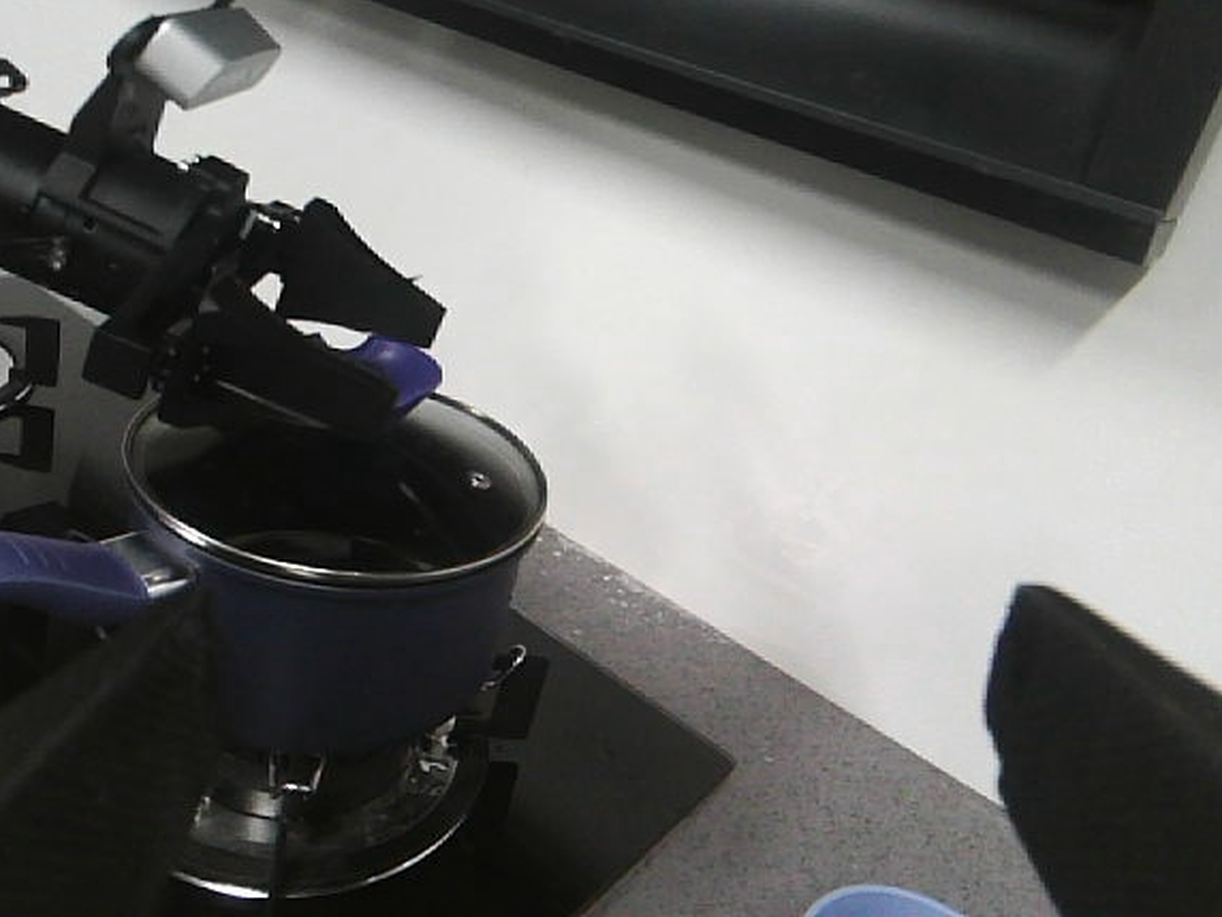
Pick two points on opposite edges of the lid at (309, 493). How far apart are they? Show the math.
Actual size ≈ 15.8 cm
Endpoints: (141, 500), (542, 485)
Apparent size = sqrt((542 - 141)^2 + (500 - 485)^2) = 401 px
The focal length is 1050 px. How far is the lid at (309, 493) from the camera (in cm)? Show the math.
Distance from the camera = focal length * actual size / apparent size = 1050 * 15.8 / 401 = 41.4 cm
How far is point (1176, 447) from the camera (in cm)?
48.9
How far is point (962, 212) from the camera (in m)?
0.528
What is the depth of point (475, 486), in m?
0.446
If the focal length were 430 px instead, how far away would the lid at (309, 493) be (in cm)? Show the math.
Distance from the camera = focal length * actual size / apparent size = 430 * 15.8 / 401 = 16.9 cm
